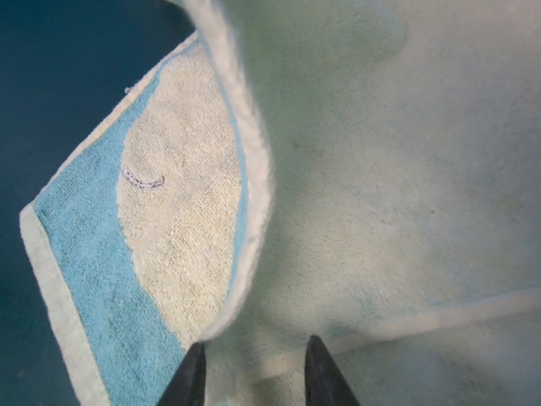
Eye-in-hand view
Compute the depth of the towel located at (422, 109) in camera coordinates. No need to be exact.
Maybe 12 cm.
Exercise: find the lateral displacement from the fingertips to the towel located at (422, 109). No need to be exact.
From here, 8 cm to the right.
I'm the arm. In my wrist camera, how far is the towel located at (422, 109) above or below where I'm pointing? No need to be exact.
About 7 cm up.
